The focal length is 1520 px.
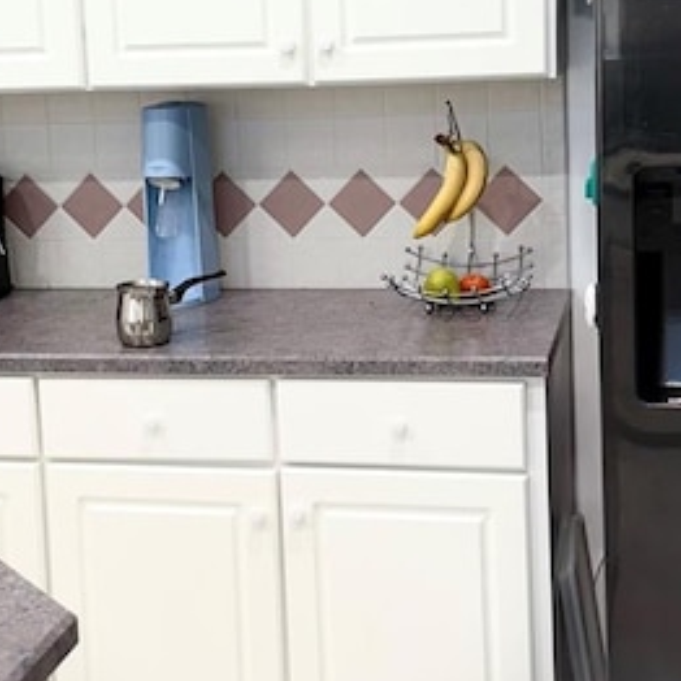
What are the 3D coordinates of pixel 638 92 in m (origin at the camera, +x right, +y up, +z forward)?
(0.46, 0.39, 2.37)

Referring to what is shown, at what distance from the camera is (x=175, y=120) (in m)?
3.14

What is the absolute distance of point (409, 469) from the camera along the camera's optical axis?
2.78m

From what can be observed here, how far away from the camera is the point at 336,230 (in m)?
3.31

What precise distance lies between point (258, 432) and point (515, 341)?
1.64ft

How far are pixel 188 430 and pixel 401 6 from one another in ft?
2.96

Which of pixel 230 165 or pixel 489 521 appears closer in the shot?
pixel 489 521

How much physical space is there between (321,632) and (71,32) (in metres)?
1.28

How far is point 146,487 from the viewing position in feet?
9.50

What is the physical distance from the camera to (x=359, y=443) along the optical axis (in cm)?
279

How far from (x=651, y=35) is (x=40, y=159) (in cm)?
158

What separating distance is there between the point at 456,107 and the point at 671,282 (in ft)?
2.91

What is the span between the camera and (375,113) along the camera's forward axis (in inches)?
128

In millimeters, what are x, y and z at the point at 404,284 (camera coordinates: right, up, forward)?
(136, 121, 3263)

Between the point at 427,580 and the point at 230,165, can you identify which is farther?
the point at 230,165

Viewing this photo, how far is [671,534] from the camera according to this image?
250 centimetres

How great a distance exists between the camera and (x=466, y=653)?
9.29 ft

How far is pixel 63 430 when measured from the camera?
2.90 metres

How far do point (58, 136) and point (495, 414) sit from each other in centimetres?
128

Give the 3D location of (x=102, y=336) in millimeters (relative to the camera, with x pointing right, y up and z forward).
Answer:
(-468, 9, 2988)
